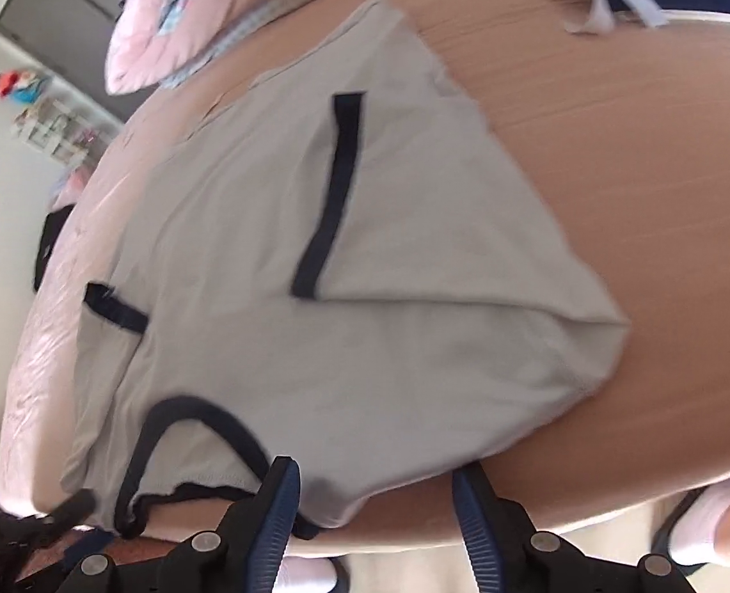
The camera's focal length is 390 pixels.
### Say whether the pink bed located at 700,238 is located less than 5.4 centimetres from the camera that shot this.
no

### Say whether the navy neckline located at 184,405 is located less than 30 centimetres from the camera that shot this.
yes

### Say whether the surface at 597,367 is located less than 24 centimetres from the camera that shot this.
yes

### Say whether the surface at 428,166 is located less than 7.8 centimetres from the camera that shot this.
no

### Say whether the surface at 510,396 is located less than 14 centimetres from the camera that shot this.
yes

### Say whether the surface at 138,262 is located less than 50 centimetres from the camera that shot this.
yes

